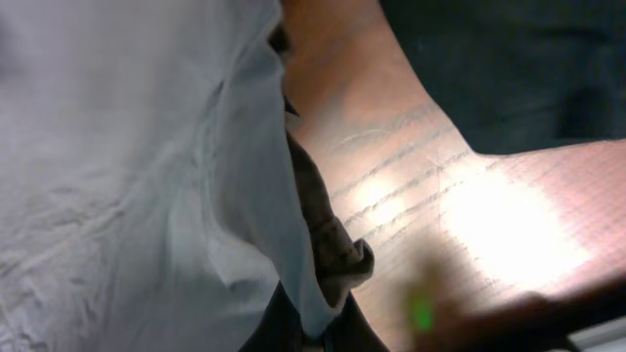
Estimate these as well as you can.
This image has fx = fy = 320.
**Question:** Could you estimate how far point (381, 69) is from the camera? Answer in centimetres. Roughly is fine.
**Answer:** 18 centimetres.

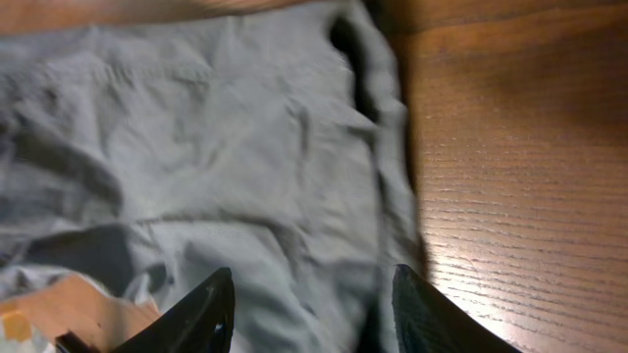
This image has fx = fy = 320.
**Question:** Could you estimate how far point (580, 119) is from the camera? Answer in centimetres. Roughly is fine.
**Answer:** 15 centimetres.

